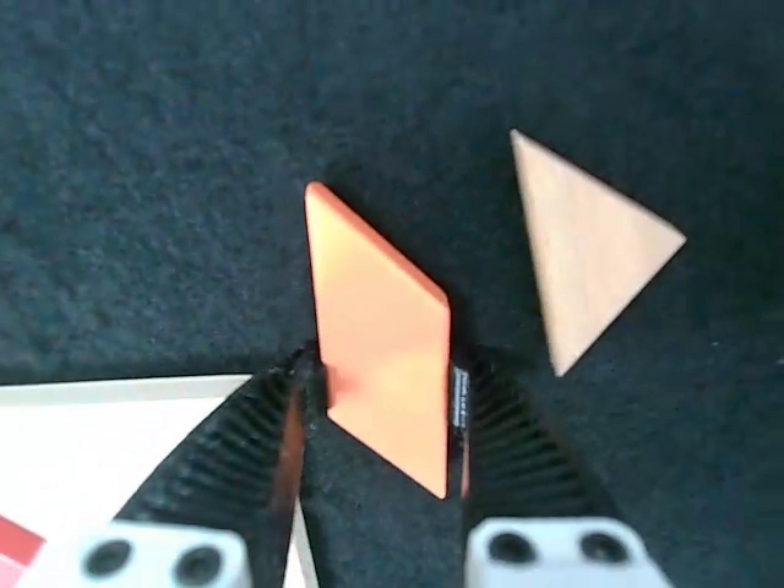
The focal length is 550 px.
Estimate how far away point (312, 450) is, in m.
0.132
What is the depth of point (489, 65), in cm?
9.2
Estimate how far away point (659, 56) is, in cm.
9.0
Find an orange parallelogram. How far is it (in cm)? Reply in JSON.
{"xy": [373, 331], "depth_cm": 11.2}
